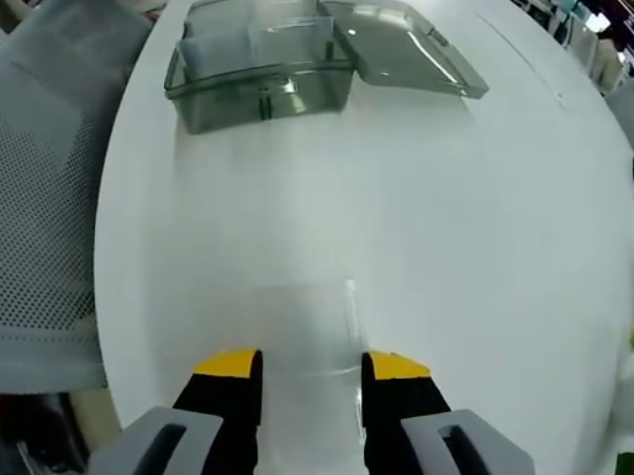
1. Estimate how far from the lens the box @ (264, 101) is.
Approx. 0.140 metres.
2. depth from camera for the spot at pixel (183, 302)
Approx. 0.124 metres.
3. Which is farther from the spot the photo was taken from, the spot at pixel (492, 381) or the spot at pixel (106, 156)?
The spot at pixel (106, 156).
